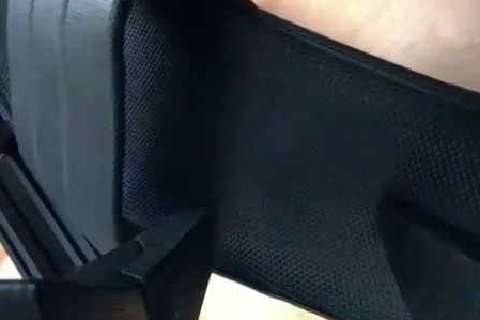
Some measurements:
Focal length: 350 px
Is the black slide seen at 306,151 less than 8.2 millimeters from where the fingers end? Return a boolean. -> False
